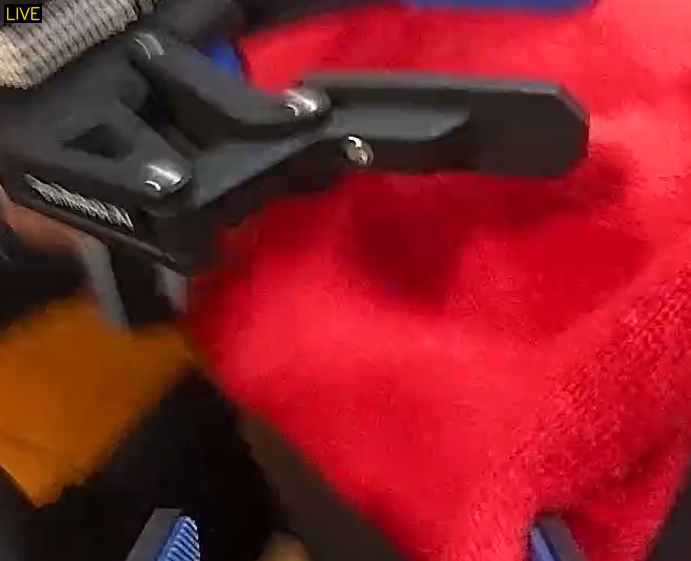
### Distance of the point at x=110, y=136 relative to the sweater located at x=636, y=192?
11.6cm.

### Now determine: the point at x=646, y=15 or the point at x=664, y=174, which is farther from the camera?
The point at x=646, y=15.

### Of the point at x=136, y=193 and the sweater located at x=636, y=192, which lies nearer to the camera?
The point at x=136, y=193.

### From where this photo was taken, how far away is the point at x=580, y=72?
17.4cm.

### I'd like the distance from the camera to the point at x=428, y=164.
12.5cm.

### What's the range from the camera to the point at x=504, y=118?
12.2cm.

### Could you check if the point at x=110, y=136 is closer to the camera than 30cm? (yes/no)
Yes.

